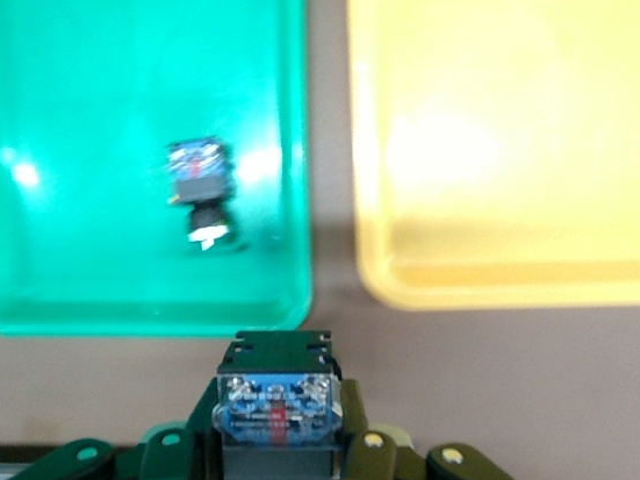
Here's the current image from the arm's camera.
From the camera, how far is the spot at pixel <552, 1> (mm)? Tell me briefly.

Measured from the camera, the spot at pixel <552, 1> is 298 millimeters away.

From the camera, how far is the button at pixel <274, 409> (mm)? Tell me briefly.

Measured from the camera, the button at pixel <274, 409> is 125 millimeters away.

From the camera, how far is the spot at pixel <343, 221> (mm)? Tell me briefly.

Measured from the camera, the spot at pixel <343, 221> is 323 millimeters away.

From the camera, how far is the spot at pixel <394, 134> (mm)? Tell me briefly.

Measured from the camera, the spot at pixel <394, 134> is 313 millimeters away.

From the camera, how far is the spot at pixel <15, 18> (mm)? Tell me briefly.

Measured from the camera, the spot at pixel <15, 18> is 321 millimeters away.

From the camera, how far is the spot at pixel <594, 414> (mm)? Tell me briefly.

Measured from the camera, the spot at pixel <594, 414> is 327 millimeters away.

